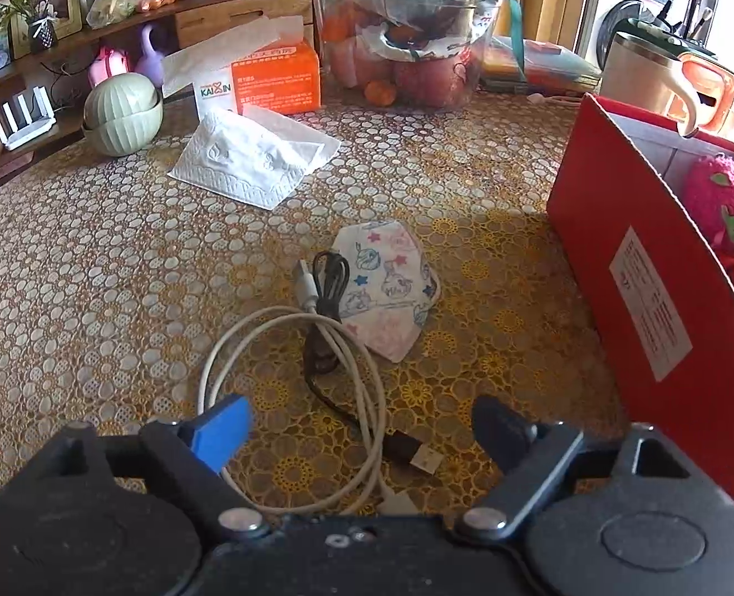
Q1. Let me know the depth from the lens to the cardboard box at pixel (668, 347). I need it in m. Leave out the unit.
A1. 0.163

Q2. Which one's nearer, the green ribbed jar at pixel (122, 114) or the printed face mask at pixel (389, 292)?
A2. printed face mask

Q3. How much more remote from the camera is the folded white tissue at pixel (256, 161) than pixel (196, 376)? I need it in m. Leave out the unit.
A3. 0.118

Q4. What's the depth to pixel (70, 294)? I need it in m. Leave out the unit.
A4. 0.251

